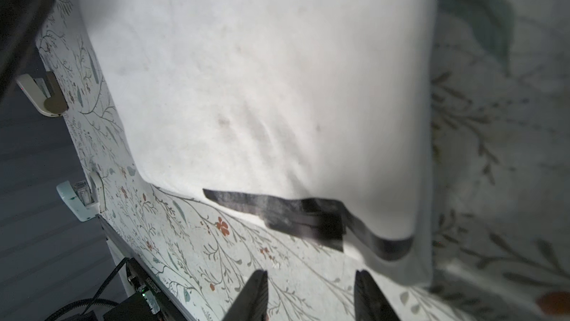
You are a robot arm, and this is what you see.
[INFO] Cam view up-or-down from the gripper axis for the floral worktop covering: Up
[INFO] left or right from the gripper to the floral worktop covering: Right
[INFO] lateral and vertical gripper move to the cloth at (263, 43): Left 1.4 cm, up 8.1 cm
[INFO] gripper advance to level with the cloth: 1.8 cm
